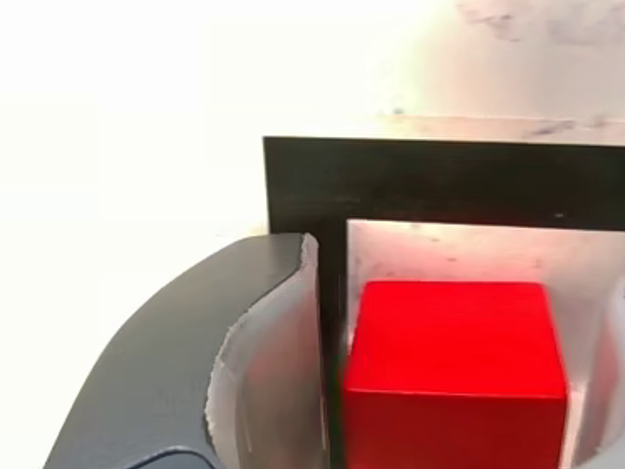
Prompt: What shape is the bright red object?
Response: It looks like a cube, with a flat top and straight edges.

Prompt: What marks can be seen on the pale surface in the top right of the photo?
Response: It has faint, darker smudges and scuffs.

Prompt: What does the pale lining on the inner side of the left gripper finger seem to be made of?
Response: It seems to be made of a soft, translucent material such as silicone or rubber.

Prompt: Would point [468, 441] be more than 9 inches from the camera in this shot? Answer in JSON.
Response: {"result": false}

